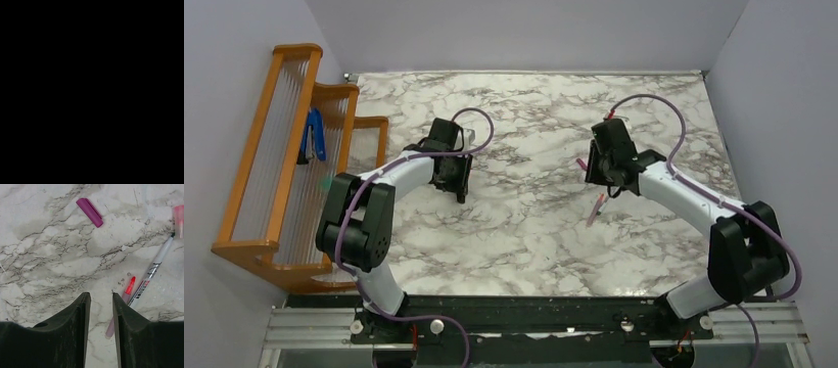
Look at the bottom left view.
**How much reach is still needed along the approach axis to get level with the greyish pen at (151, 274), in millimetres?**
About 52 millimetres along the axis.

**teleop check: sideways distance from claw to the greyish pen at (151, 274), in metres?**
Around 0.067 metres to the right.

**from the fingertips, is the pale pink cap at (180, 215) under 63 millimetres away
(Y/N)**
N

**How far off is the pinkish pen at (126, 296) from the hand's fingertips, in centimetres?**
Around 7.3 centimetres, I'd say.

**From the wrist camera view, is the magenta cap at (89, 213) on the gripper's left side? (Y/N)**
Y

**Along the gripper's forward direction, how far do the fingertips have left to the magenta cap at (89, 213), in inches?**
Estimated 4.1 inches.

